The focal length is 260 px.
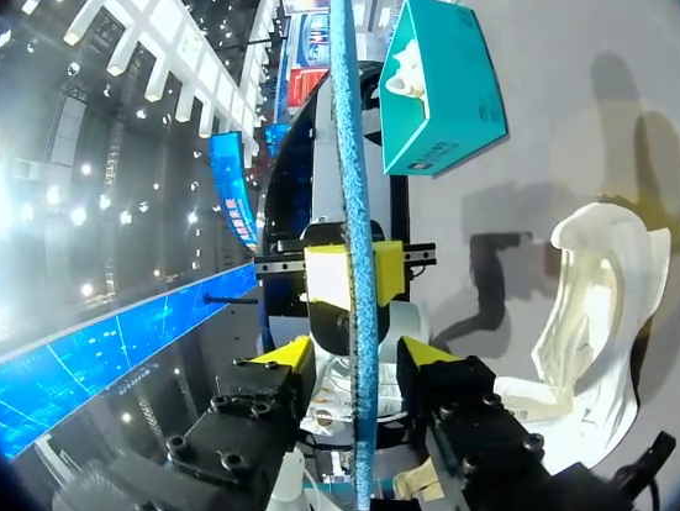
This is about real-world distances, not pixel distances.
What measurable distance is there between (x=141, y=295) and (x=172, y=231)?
1813 mm

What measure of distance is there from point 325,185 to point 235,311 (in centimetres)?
616.8

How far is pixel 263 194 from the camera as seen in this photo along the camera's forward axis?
8.641ft

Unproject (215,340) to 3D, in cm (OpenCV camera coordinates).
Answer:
(-373.6, 253.0, 691.4)

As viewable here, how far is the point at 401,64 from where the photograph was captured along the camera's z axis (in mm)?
491

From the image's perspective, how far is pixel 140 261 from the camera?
15.250 ft

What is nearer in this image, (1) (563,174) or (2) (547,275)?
(1) (563,174)

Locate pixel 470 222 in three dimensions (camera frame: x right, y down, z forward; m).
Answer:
(0.264, -0.065, 0.481)

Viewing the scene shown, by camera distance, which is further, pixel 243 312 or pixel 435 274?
pixel 243 312

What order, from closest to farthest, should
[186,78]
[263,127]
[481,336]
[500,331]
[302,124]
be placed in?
[500,331] < [481,336] < [302,124] < [186,78] < [263,127]

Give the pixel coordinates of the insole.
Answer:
(348,146)

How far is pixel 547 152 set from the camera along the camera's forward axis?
0.239 m

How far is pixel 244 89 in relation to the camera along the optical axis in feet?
21.450

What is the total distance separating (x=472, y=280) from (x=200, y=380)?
8.006 m

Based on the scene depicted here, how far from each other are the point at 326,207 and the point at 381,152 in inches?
32.84

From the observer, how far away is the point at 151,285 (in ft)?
16.213

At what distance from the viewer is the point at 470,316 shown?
1.602 feet

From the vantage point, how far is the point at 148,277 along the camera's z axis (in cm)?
489.3
